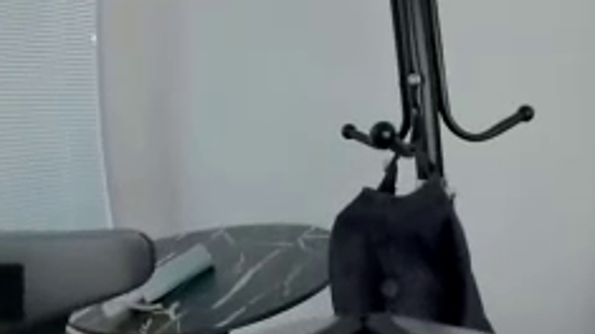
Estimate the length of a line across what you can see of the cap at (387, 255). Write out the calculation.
True size ≈ 11.9 cm
Endpoints: (330, 255), (469, 255)
Apparent size = 469 - 330 = 139 px
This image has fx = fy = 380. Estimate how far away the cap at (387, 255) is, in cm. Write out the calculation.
Distance from the camera = focal length * true size / apparent size = 380 * 11.9 / 139 = 32.5 cm
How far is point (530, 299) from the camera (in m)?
0.926
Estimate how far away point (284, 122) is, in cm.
135.2
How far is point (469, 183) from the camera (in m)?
1.008
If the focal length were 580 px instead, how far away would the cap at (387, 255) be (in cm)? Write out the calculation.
Distance from the camera = focal length * true size / apparent size = 580 * 11.9 / 139 = 49.7 cm
